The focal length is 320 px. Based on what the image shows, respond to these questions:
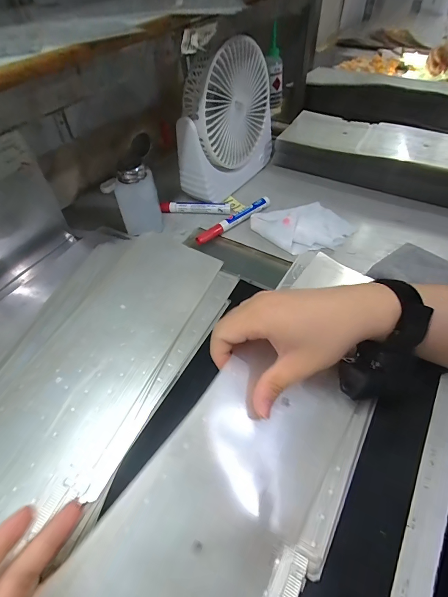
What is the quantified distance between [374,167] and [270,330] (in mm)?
406

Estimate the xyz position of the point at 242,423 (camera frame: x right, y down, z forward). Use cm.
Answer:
(1.5, 10.0, 26.0)

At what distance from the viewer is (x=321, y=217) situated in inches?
19.39

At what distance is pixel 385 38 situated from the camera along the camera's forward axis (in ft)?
4.282

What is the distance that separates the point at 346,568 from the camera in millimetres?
228

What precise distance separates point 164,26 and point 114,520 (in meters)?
0.401

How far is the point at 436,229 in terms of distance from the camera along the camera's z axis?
1.547 ft

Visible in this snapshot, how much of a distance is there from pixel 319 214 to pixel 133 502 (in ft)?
1.441

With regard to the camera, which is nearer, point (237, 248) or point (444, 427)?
point (444, 427)

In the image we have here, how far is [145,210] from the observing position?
1.564 ft

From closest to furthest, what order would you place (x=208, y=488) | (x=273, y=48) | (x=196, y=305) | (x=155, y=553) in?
(x=155, y=553) → (x=208, y=488) → (x=196, y=305) → (x=273, y=48)

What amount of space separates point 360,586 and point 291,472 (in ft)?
0.264

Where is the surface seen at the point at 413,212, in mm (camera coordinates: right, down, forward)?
(295, -134, 504)

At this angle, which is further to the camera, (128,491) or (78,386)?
(78,386)

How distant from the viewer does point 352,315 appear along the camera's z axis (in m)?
0.254

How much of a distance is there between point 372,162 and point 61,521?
0.580 metres

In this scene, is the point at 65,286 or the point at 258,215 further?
the point at 258,215

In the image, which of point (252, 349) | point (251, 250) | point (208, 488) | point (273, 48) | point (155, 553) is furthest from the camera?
point (273, 48)

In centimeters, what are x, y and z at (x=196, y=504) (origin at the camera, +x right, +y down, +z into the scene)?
(-1.9, 14.3, 22.4)

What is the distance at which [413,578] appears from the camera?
22.3 centimetres

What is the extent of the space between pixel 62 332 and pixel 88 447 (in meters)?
0.128

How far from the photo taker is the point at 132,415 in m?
0.298

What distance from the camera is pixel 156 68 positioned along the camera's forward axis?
316 mm
